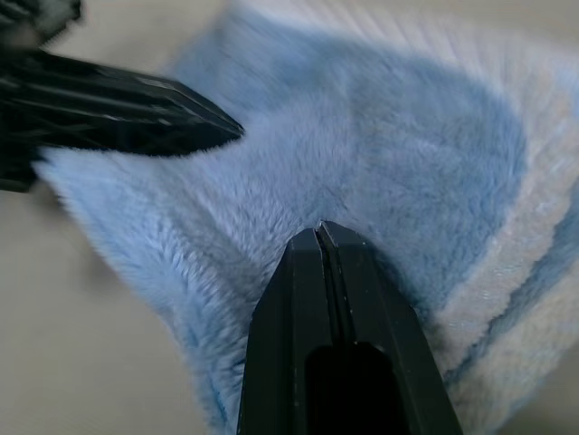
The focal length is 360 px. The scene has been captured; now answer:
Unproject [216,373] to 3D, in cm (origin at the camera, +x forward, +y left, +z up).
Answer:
(7.2, 1.4, -3.2)

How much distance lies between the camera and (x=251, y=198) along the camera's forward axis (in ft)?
0.34

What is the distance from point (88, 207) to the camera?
0.10 metres

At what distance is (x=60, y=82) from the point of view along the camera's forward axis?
0.10 meters

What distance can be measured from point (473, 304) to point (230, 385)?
0.05m

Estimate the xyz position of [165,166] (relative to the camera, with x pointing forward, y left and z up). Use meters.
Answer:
(0.111, 0.037, 0.016)

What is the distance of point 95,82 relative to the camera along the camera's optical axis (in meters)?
0.11

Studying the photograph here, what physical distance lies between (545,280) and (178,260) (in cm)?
8.2

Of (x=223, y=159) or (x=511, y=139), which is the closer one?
(x=511, y=139)

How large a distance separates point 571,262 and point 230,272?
0.07 meters

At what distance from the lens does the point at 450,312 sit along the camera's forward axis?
0.246 ft

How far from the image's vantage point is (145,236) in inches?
3.72

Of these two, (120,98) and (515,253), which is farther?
(120,98)

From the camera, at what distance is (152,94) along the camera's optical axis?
0.360 ft

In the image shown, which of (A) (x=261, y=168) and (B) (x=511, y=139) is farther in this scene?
(A) (x=261, y=168)

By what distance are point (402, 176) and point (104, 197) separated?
8.3 cm

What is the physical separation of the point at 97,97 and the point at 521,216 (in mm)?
116

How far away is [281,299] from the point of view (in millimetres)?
68

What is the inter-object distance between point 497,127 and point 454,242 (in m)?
0.03

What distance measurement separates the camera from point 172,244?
3.63 inches

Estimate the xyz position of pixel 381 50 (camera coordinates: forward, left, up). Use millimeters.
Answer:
(104, -28, 49)
